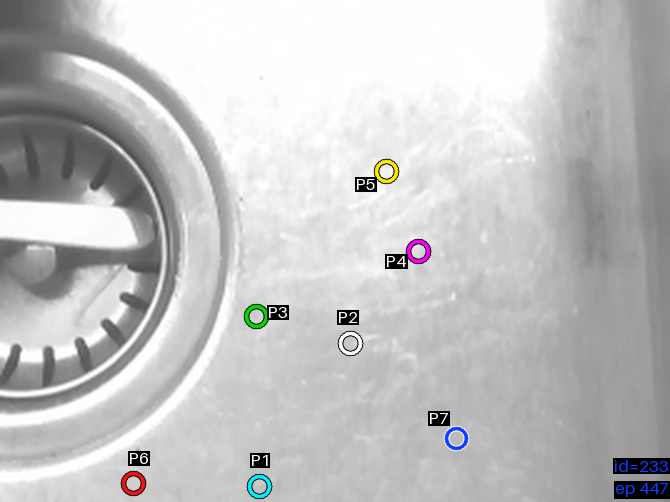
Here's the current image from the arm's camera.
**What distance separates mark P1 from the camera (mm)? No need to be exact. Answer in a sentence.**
Mark P1 sits 399 millimetres from the camera.

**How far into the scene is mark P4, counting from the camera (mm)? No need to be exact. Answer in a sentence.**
Mark P4 sits 401 millimetres from the camera.

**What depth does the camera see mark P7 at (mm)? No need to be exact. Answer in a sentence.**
In camera coordinates, mark P7 has a depth of 399 millimetres.

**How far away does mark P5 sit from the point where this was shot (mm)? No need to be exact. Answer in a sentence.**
Mark P5 lies at roughly 402 millimetres from the camera.

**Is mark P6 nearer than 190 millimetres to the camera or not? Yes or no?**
no

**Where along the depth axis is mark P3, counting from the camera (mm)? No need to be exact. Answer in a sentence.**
The depth of mark P3 is 401 millimetres.

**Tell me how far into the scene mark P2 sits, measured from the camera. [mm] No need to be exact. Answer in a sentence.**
From the viewpoint of this photo, mark P2 is 401 millimetres away.

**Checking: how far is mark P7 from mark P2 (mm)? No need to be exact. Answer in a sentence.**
A straight line from mark P7 to mark P2 would be 37 millimetres long.

